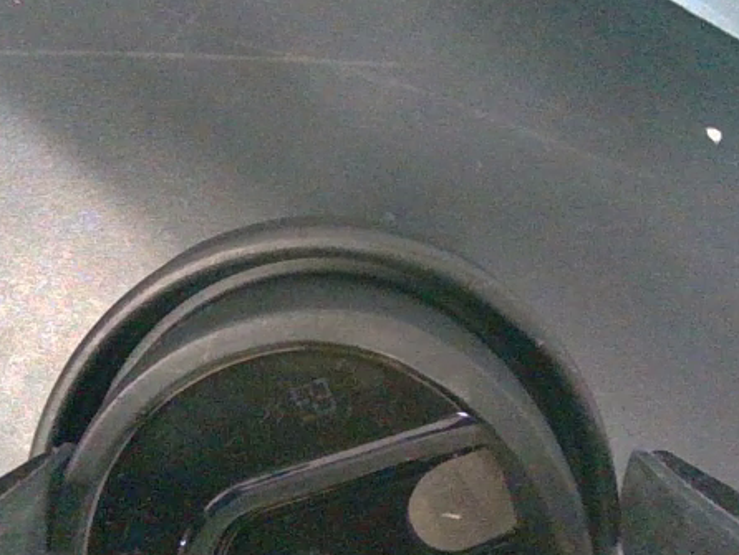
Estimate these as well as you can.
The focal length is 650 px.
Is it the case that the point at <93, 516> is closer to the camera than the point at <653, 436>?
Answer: Yes.
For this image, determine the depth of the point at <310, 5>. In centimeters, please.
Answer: 18 cm.
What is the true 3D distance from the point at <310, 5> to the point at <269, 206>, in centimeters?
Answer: 6 cm.
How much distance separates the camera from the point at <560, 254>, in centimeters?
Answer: 19 cm.
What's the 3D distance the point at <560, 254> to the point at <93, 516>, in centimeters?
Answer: 15 cm.
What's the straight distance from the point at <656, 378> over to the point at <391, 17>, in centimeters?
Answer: 13 cm.
